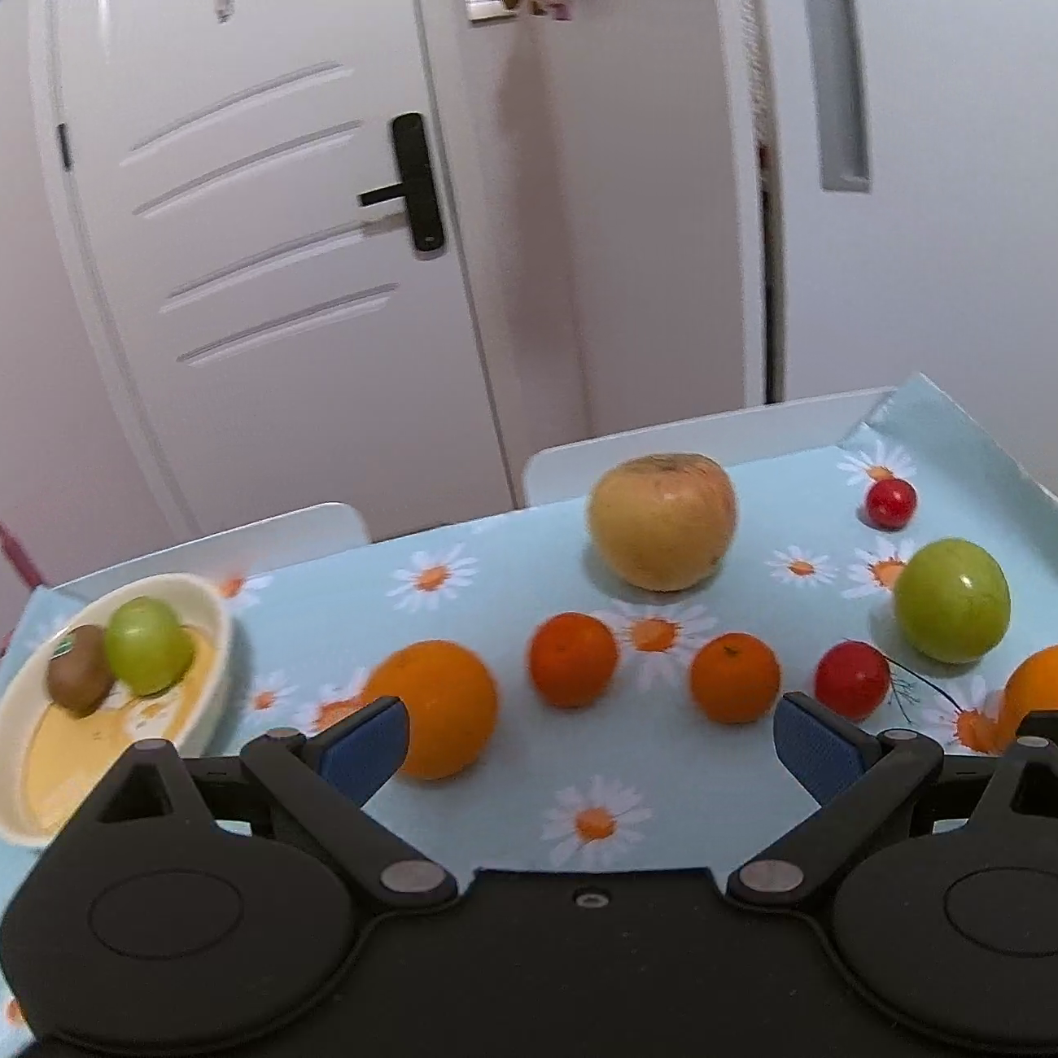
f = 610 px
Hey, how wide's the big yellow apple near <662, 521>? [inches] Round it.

3 in.

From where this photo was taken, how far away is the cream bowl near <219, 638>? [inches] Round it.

10 in.

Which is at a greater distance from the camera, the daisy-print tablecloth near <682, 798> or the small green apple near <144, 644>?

The small green apple.

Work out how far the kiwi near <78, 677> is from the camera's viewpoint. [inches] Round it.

10 in.

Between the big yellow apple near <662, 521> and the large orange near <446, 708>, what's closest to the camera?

The large orange.

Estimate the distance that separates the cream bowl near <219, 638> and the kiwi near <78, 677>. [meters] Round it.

0.11 m.

